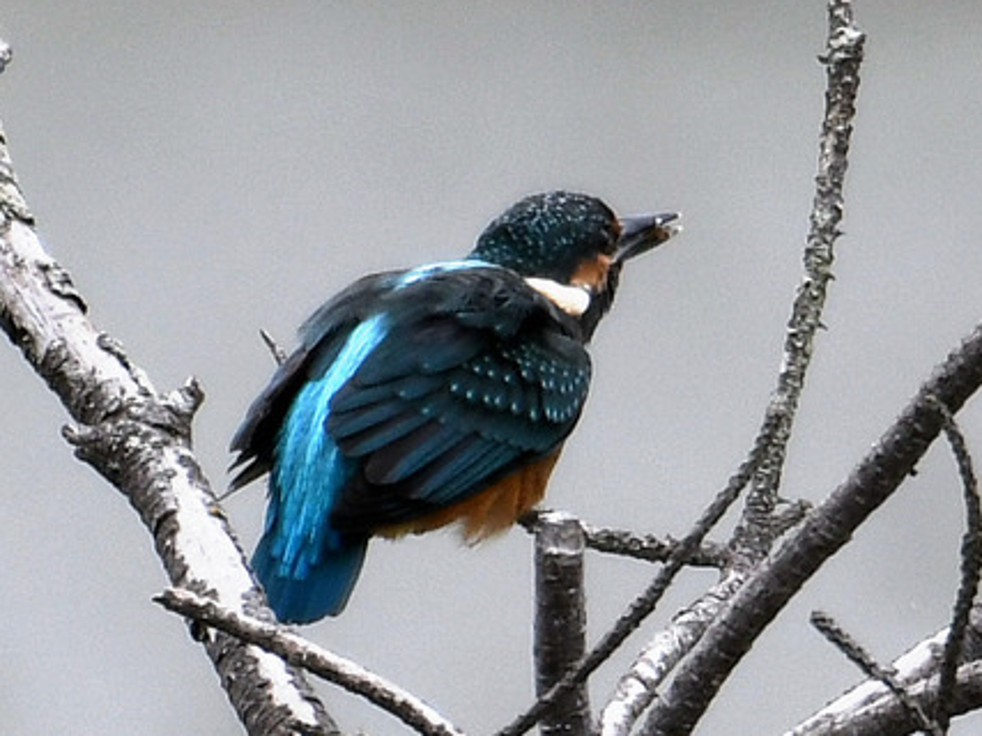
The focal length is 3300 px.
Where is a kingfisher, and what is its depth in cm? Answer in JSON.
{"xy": [431, 394], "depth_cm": 91.7}
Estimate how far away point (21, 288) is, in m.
0.79
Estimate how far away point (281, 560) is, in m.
0.88
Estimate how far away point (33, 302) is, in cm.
78.6
